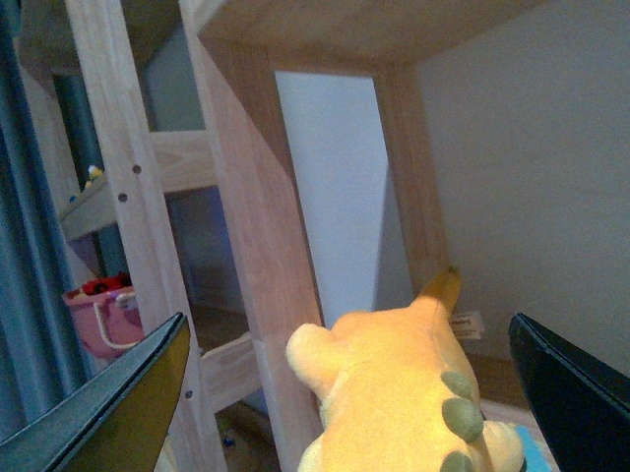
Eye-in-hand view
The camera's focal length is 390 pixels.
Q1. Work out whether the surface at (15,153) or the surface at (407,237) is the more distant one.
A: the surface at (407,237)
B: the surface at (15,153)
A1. B

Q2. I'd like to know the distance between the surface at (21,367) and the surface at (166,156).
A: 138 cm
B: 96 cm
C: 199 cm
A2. B

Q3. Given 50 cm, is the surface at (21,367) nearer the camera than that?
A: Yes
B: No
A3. B

